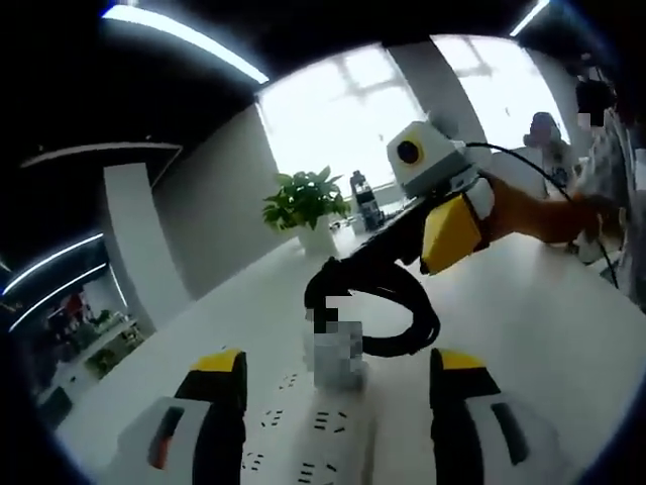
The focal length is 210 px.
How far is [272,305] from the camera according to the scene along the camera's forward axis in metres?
0.470

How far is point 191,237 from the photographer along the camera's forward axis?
106.22 inches

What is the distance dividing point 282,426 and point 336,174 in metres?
2.238

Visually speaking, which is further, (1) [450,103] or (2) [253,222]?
(2) [253,222]

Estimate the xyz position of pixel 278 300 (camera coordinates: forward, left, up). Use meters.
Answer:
(0.488, 0.131, -0.111)

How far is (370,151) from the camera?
2.001 metres

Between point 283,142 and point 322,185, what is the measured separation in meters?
1.671

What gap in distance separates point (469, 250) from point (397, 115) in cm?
230.4

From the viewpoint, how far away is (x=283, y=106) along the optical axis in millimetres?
1968

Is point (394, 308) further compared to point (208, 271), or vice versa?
point (208, 271)

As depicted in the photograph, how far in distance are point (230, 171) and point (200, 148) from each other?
2.320 feet

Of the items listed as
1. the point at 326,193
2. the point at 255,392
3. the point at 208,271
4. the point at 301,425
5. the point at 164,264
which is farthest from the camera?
the point at 208,271

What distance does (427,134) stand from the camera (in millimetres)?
153

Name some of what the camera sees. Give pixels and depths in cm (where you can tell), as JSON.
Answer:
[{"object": "dark bottle", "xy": [365, 200], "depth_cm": 79.0}, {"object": "bright window", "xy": [348, 111]}, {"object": "white power strip", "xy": [303, 440]}, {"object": "potted green plant", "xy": [304, 207], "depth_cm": 79.2}, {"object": "charger", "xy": [338, 354], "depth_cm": 13.5}, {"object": "white desk", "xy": [525, 323]}]

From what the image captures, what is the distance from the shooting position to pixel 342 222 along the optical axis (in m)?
1.316

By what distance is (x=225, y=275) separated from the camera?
108.91 inches

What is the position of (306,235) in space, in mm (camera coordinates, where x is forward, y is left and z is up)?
(840, 107, 70)

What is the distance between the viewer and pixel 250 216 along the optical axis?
2423mm
